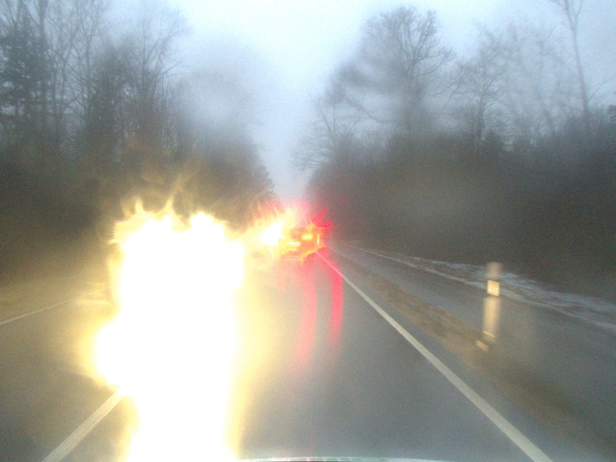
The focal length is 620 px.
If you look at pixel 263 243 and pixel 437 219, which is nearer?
pixel 263 243

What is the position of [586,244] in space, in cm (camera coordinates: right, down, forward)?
(826, 39, 1842)

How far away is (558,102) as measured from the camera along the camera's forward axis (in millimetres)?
23584

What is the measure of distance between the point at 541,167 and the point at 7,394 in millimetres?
23707

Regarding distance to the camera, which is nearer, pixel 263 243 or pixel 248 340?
pixel 248 340

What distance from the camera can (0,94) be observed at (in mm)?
25807

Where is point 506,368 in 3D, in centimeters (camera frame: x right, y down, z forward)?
(230, 152, 721)

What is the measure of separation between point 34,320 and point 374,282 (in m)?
9.95

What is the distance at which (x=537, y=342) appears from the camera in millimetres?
8222

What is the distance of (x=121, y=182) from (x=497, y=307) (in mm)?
34203

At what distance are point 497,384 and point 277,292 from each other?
764 inches

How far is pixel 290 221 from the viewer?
85.1ft

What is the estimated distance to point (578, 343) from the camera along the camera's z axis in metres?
9.11

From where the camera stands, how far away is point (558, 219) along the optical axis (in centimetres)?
2077

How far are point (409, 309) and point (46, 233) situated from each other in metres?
18.3

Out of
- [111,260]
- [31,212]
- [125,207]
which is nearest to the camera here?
[31,212]

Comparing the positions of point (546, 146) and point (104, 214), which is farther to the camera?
point (104, 214)

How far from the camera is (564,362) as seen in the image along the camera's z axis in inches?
317

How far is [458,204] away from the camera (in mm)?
44960

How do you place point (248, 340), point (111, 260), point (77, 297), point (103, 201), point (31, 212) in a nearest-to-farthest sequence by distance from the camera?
1. point (248, 340)
2. point (77, 297)
3. point (31, 212)
4. point (111, 260)
5. point (103, 201)

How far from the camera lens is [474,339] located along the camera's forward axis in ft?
29.2

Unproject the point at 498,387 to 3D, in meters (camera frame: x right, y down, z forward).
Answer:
(2.01, 1.58, 6.58)

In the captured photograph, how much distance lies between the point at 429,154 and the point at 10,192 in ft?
99.9
